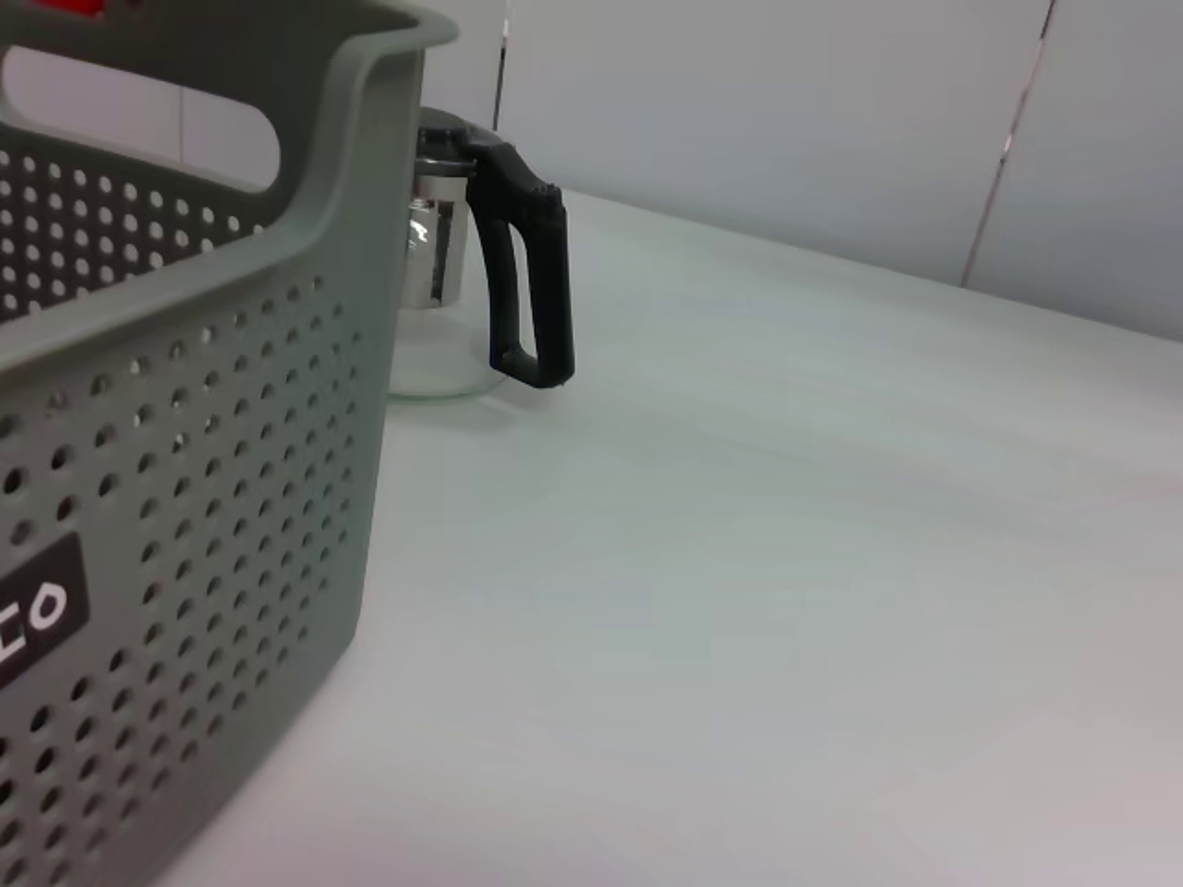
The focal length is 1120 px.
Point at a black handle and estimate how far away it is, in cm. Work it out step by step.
Position in the image: (507, 194)
Opposite edges: (508, 144), (542, 389)
Size in pixels = sqrt((542 - 508)^2 + (389 - 144)^2) = 247 px
True size: about 10.9 cm
Depth = focal length * true size / size in pixels = 1120 * 10.9 / 247 = 49.4 cm
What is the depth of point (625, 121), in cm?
87.9
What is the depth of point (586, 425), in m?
0.533
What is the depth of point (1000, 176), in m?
0.824
